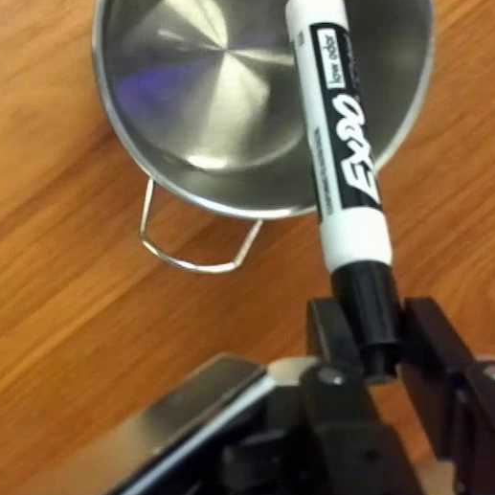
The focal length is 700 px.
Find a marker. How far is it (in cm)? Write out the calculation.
Position in the image: (356, 241)
Endpoints: (316, 187), (375, 175)
Size in the image = √((375 - 316)² + (187 - 175)²) = 60 px
True size ≈ 1.5 cm
Depth = focal length × true size / size in the image = 700 × 1.5 / 60 = 17.5 cm
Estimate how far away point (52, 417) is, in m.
0.267
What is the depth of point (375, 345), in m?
0.162
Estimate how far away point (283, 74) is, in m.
0.251
